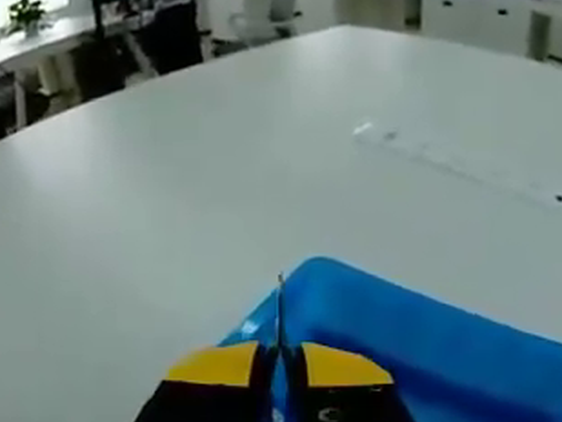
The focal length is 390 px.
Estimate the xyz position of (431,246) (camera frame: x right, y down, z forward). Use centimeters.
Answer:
(11.0, 2.8, 26.8)

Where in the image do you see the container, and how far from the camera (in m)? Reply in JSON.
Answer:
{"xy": [471, 391], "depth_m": 0.165}

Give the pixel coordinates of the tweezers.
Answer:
(281, 321)

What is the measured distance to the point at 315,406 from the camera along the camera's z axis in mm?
73

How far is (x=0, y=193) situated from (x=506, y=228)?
1.695 feet

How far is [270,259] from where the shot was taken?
272 millimetres

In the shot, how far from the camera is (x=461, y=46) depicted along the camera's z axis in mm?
756

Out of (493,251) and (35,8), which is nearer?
(493,251)

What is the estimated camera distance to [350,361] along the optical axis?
9.2cm

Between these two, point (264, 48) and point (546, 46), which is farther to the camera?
point (546, 46)

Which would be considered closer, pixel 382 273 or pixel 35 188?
pixel 382 273

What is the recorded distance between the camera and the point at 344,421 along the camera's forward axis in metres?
0.068

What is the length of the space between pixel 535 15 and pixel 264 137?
227.2 cm

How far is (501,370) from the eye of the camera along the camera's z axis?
152 mm

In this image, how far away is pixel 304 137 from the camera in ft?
1.385

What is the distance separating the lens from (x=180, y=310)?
0.238 meters

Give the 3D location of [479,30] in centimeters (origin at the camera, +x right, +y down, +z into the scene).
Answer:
(122.8, -106.2, 193.4)

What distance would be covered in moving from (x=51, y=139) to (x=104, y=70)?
1835 mm

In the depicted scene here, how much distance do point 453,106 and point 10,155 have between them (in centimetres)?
62.7
